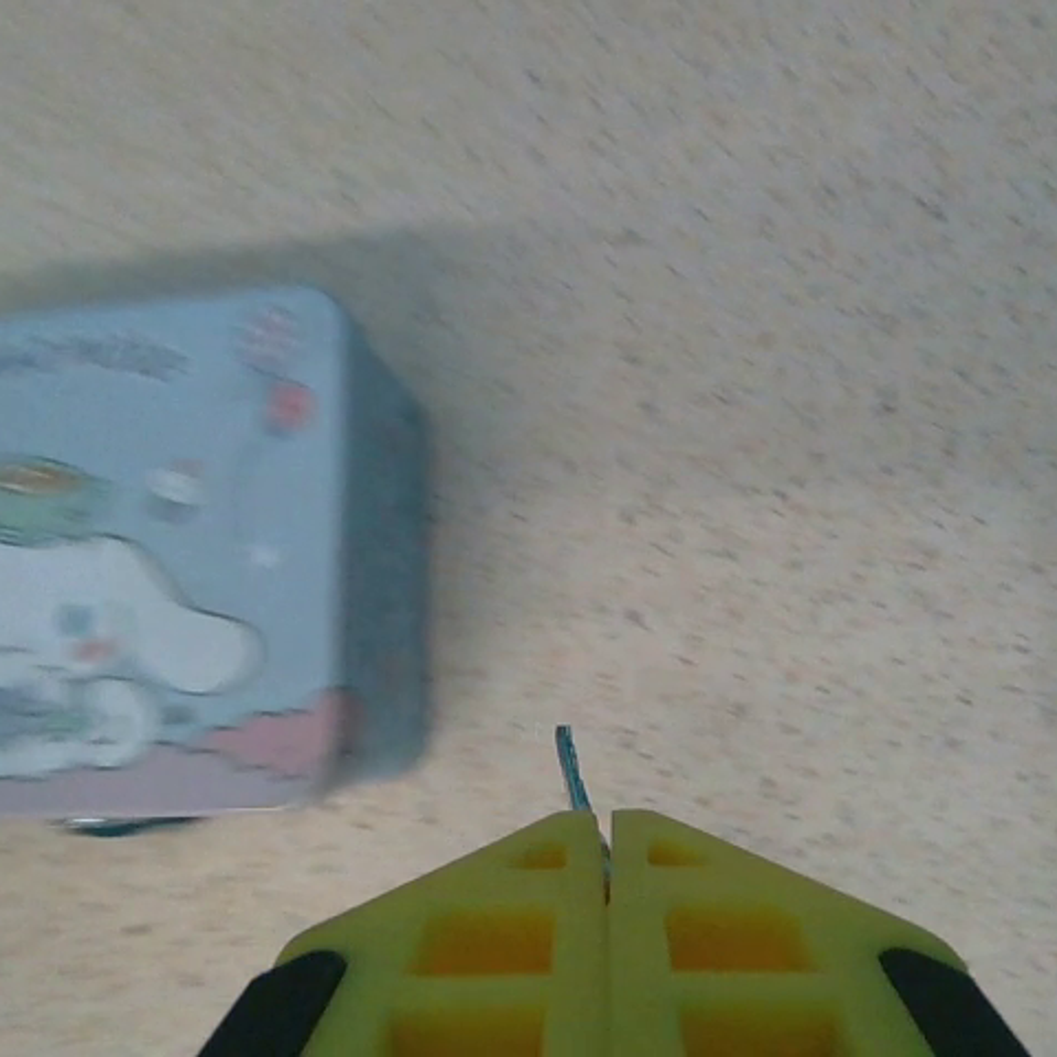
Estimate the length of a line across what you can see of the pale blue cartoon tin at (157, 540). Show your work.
Real size ≈ 12.7 cm
Opposite edges: (157, 302), (157, 815)
Size in pixels = 815 - 302 = 513 px
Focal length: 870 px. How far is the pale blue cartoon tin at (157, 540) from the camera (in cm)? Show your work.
Distance = focal length × real size / size in pixels = 870 × 12.7 / 513 = 21.5 cm
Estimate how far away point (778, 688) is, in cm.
25.6
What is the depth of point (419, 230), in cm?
30.3
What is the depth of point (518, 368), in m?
0.287
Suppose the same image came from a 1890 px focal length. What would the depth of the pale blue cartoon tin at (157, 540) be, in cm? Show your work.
Distance = focal length × real size / size in pixels = 1890 × 12.7 / 513 = 46.8 cm
